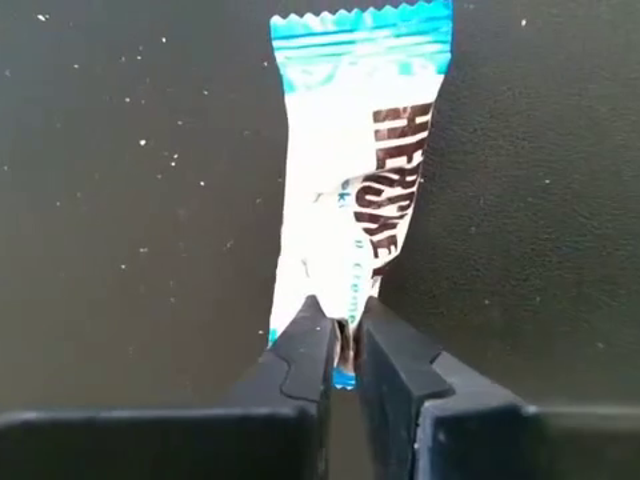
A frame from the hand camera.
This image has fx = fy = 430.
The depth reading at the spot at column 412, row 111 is 8.8 centimetres.
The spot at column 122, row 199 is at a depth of 13.5 centimetres.
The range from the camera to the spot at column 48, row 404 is 16.9 centimetres.
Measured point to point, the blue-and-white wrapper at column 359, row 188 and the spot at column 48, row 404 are 16.0 centimetres apart.
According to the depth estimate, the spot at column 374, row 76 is 8.6 centimetres from the camera.
